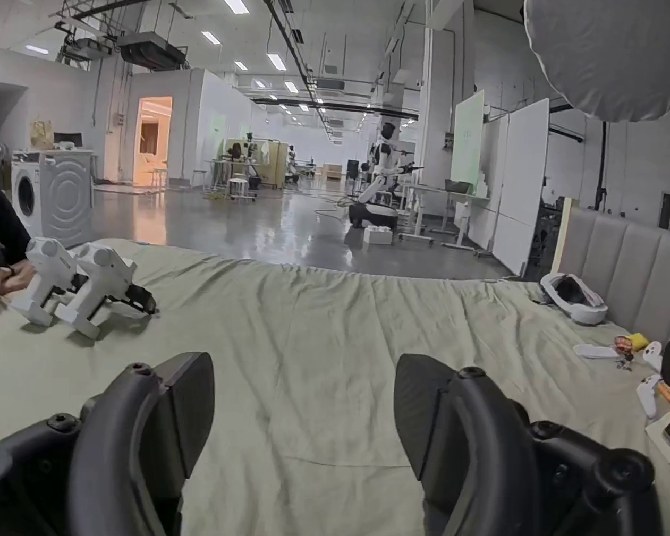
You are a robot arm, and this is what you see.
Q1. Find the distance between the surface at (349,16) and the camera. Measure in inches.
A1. The camera is 203.1 in from the surface at (349,16).

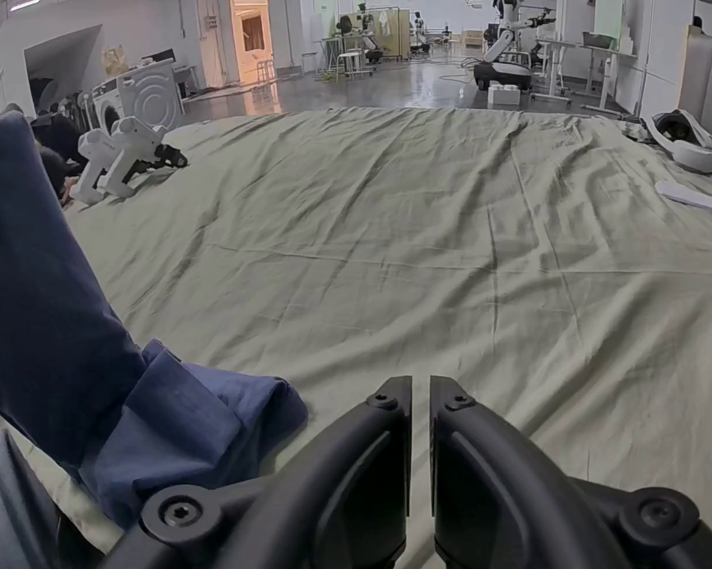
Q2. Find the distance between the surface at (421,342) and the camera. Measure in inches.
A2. The camera is 10.9 in from the surface at (421,342).

